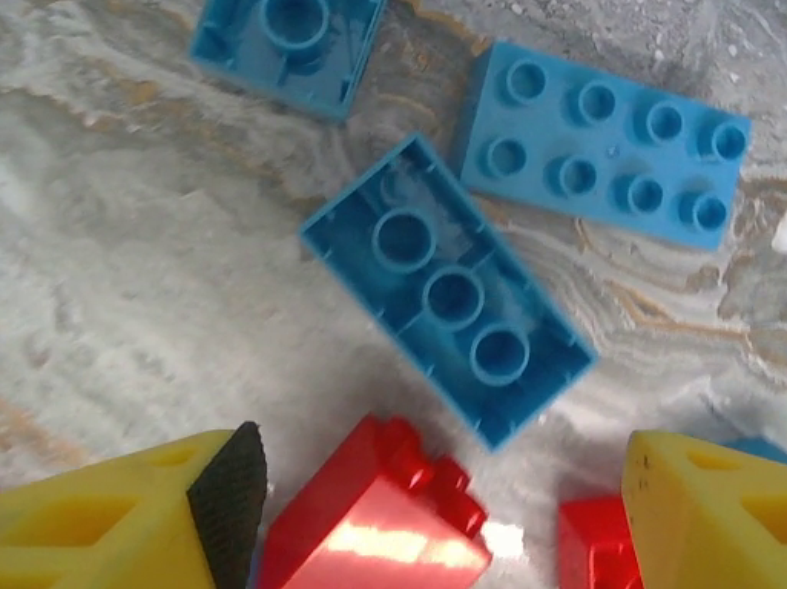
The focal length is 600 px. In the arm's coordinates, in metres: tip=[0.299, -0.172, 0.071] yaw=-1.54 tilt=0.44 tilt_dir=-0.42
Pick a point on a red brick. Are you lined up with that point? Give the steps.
Red brick: at (370, 528)
Spot straight below the gripper: (393, 368)
Offset right in the image ≈ -0.009 m
Offset up in the image ≈ -0.024 m
Image right, in the arm's axes = (cos(yaw), sin(yaw)) = (cos(-1.54), sin(-1.54)) = (0.031, -1.000)
Image up, in the arm's axes = (-sin(yaw), cos(yaw)) = (1.000, 0.031)
Move = offset right × image right + offset up × image up = -0.009 × (0.031, -1.000) + (-0.024) × (1.000, 0.031) = (-0.024, 0.008) m
Target = tip + move = (0.299, -0.172) + (-0.024, 0.008) = (0.275, -0.164) m
Distance to move = √((-0.024)² + 0.008²) = 0.025 m
Lined up (within 0.02 m)? 0.025 ≥ 0.02, so no
